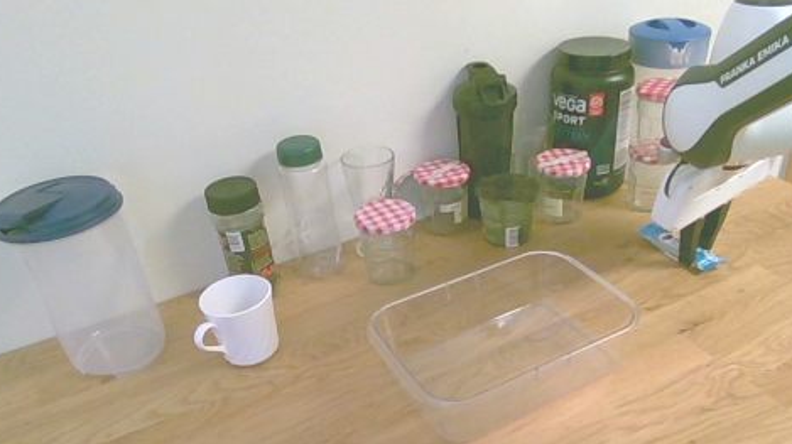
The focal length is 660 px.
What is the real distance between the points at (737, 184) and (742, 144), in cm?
22.3
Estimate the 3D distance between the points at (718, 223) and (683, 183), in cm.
15.0
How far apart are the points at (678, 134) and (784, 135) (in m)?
0.096
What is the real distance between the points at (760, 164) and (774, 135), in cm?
22.9
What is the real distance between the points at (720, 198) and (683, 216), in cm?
7.0
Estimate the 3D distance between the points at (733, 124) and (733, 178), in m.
0.249
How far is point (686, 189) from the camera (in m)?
0.759
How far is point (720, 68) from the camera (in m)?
0.588
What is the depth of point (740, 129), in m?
0.590
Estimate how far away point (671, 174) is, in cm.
75.1
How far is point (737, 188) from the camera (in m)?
0.831
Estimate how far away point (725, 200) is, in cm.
82.9
